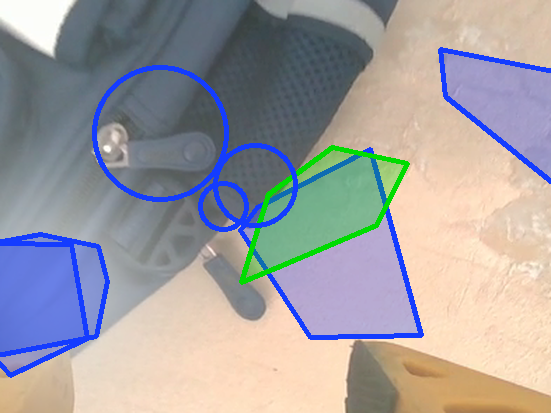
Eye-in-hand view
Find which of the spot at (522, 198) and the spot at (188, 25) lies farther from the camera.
the spot at (522, 198)
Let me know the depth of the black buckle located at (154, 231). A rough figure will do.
182 millimeters
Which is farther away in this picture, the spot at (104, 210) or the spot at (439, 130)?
the spot at (439, 130)
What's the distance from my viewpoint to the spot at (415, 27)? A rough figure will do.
235 millimeters
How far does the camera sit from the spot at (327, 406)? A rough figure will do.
223 millimeters
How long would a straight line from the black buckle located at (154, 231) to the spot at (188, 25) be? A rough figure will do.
70 millimeters
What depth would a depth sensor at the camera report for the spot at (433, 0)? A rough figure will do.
236 millimeters
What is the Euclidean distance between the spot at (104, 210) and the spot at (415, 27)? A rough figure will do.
149 millimeters
